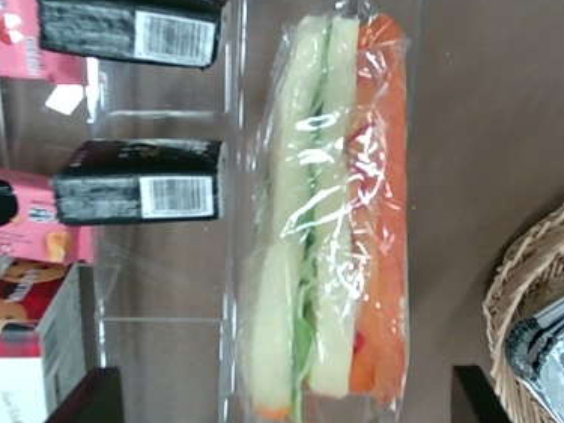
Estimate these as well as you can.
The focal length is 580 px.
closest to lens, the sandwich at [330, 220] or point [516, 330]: The sandwich at [330, 220]
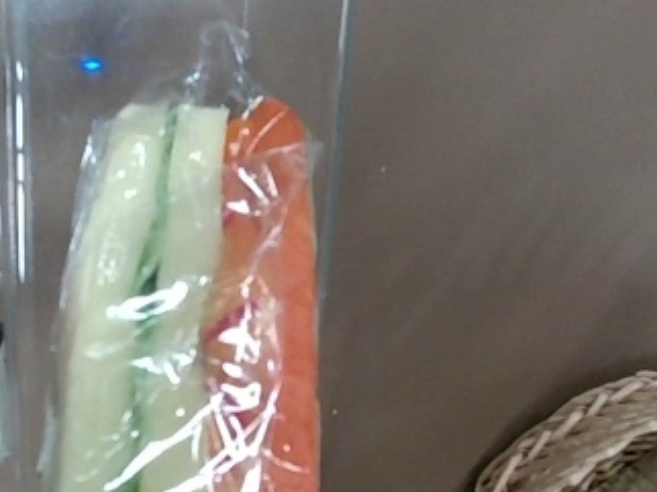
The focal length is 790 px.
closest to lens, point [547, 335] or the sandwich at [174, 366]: The sandwich at [174, 366]
